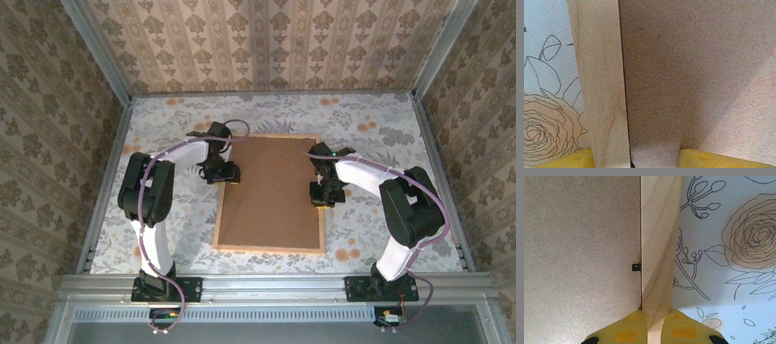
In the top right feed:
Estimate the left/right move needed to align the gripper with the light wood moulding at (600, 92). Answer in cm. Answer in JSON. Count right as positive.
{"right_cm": -2}
